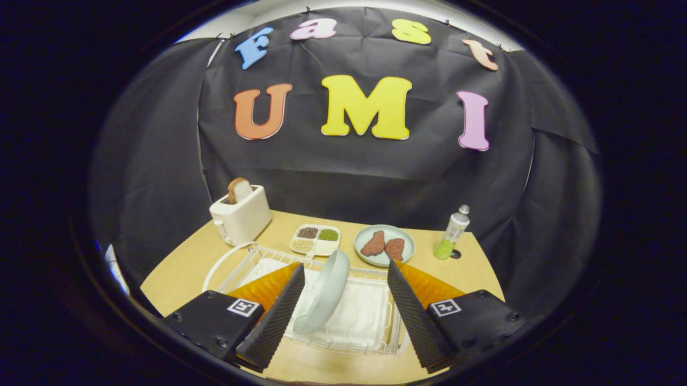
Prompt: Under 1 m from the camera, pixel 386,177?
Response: yep

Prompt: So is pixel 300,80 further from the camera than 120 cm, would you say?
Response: nope

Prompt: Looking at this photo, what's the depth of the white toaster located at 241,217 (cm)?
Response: around 45.9 cm

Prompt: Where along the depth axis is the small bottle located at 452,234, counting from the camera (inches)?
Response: around 16.8 in

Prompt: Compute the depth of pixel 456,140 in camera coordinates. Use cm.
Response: around 54.9 cm

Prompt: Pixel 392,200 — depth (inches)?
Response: around 27.7 in

